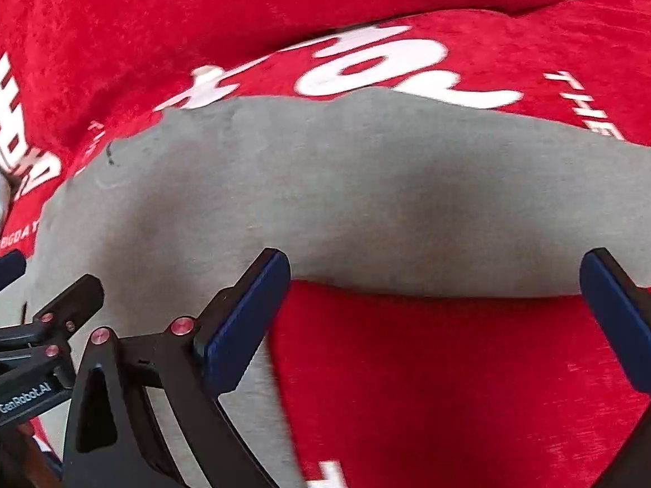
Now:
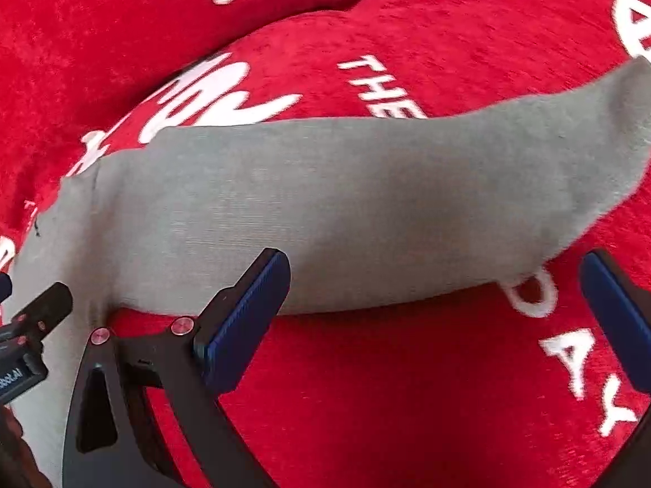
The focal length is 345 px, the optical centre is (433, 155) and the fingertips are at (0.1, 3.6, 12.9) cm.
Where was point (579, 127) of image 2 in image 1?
out of view
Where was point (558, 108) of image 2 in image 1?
out of view
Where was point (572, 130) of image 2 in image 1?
out of view
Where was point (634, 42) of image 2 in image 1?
out of view
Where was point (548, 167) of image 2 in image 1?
out of view
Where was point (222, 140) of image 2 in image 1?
[456, 117]
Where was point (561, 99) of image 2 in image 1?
out of view
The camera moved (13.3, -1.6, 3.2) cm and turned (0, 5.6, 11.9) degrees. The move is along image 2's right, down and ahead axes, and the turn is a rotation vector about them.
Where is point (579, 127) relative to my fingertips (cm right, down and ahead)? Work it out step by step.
Match in image 1: out of view, so can't triangulate
Depth ≈ 17.1 cm
Right of the camera ≈ 7.7 cm
Down from the camera ≈ -1.5 cm
Offset = (right, down, depth) − fingertips = (7.7, -1.5, 17.1) − (0.1, 3.6, 12.9) = (7.6, -5.1, 4.2) cm
Between the fingers? no
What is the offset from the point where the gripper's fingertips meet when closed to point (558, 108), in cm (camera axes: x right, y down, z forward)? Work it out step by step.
Match in image 1: out of view, so can't triangulate
Depth ≈ 18.2 cm
Right of the camera ≈ 7.0 cm
Down from the camera ≈ -2.6 cm
Offset = (right, down, depth) − fingertips = (7.0, -2.6, 18.2) − (0.1, 3.6, 12.9) = (6.9, -6.2, 5.3) cm
Between the fingers? no
